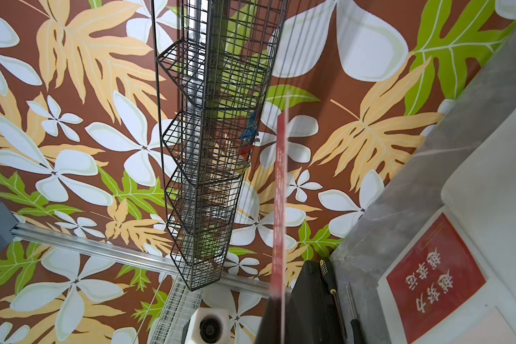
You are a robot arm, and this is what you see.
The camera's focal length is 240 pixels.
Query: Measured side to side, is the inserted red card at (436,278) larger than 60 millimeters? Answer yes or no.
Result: yes
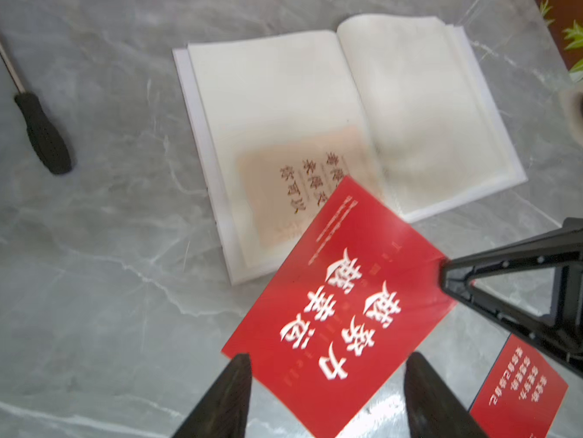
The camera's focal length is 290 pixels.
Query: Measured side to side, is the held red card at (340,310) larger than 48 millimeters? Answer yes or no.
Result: yes
